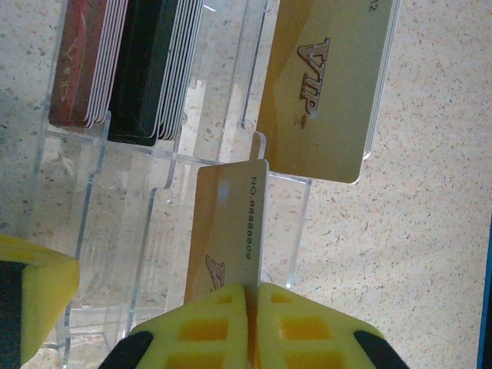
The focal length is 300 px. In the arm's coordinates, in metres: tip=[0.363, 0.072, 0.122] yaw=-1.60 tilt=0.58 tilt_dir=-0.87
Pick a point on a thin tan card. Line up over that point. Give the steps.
Thin tan card: at (229, 200)
Going straight down, the gripper lands at: (174, 229)
Offset right in the image ≈ -0.001 m
Offset up in the image ≈ 0.030 m
Image right, in the arm's axes = (cos(yaw), sin(yaw)) = (cos(-1.60), sin(-1.60)) = (-0.029, -1.000)
Image up, in the arm's axes = (-sin(yaw), cos(yaw)) = (1.000, -0.029)
Move = offset right * image right + offset up * image up = -0.001 * (-0.029, -1.000) + 0.030 * (1.000, -0.029) = (0.030, 0.000) m
Goal = tip + move = (0.363, 0.072) + (0.030, 0.000) = (0.393, 0.072) m
Distance to move = sqrt(0.030^2 + 0.000^2) = 0.030 m
Already lined up (within 0.02 m)? 0.030 >= 0.02, so no
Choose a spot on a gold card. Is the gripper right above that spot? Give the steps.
Gold card: at (327, 65)
Going straight down, the gripper lands at: (174, 229)
Offset right in the image ≈ 0.032 m
Offset up in the image ≈ 0.075 m
Image right, in the arm's axes = (cos(yaw), sin(yaw)) = (cos(-1.60), sin(-1.60)) = (-0.029, -1.000)
Image up, in the arm's axes = (-sin(yaw), cos(yaw)) = (1.000, -0.029)
Move = offset right * image right + offset up * image up = 0.032 * (-0.029, -1.000) + 0.075 * (1.000, -0.029) = (0.074, -0.034) m
Goal = tip + move = (0.363, 0.072) + (0.074, -0.034) = (0.437, 0.038) m
Distance to move = sqrt(0.074^2 + (-0.034)^2) = 0.081 m
Lined up (within 0.02 m)? 0.081 >= 0.02, so no
